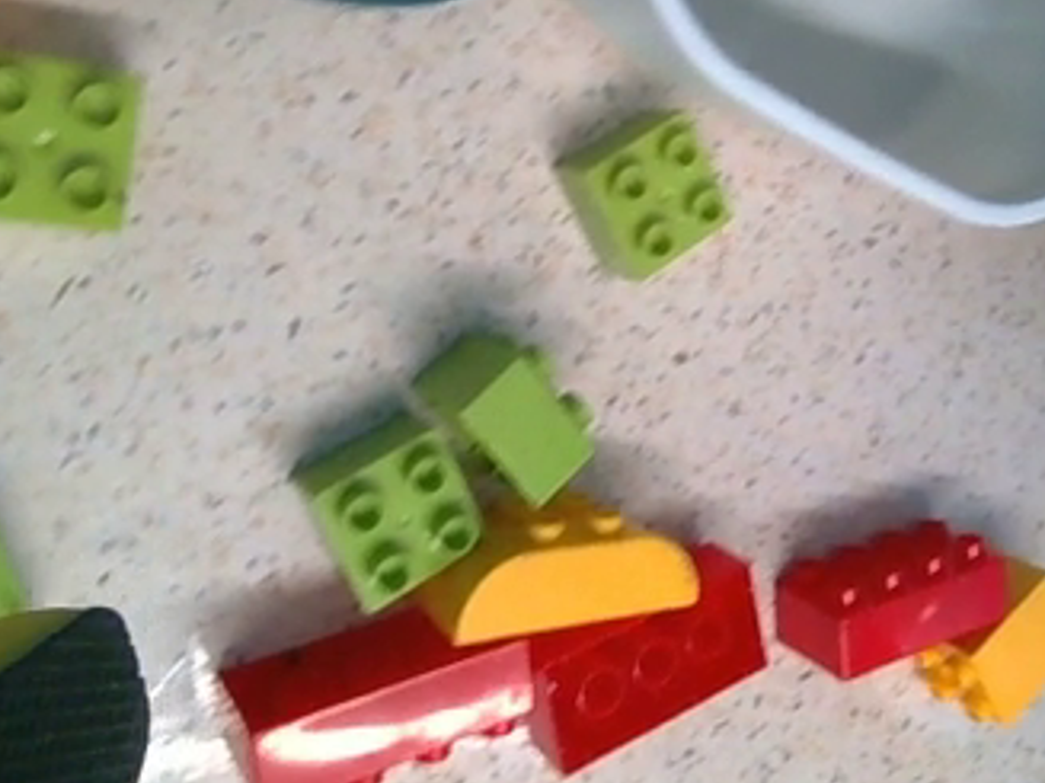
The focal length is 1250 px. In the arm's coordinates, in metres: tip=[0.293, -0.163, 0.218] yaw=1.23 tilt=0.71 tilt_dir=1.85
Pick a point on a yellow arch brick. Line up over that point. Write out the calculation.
Yellow arch brick: at (570, 580)
Spot straight below the gripper: (161, 314)
Error right in the image ≈ 0.080 m
Error up in the image ≈ -0.065 m
Image right, in the arm's axes = (cos(yaw), sin(yaw)) = (cos(1.23), sin(1.23)) = (0.334, 0.942)
Image up, in the arm's axes = (-sin(yaw), cos(yaw)) = (-0.942, 0.334)
Move = error right × image right + error up × image up = 0.080 × (0.334, 0.942) + (-0.065) × (-0.942, 0.334) = (0.088, 0.054) m
New position = tip + move = (0.293, -0.163) + (0.088, 0.054) = (0.381, -0.109) m
Length of the move = √(0.088² + 0.054²) = 0.103 m
Lined up before moving (within 0.02 m)? 0.103 ≥ 0.02, so no
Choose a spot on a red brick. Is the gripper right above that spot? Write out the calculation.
Red brick: at (886, 599)
Spot straight below the gripper: (161, 314)
Error right in the image ≈ 0.179 m
Error up in the image ≈ -0.091 m
Image right, in the arm's axes = (cos(yaw), sin(yaw)) = (cos(1.23), sin(1.23)) = (0.334, 0.942)
Image up, in the arm's axes = (-sin(yaw), cos(yaw)) = (-0.942, 0.334)
Move = error right × image right + error up × image up = 0.179 × (0.334, 0.942) + (-0.091) × (-0.942, 0.334) = (0.146, 0.138) m
New position = tip + move = (0.293, -0.163) + (0.146, 0.138) = (0.439, -0.025) m
Length of the move = √(0.146² + 0.138²) = 0.201 m
Lined up (within 0.02 m)? 0.201 ≥ 0.02, so no
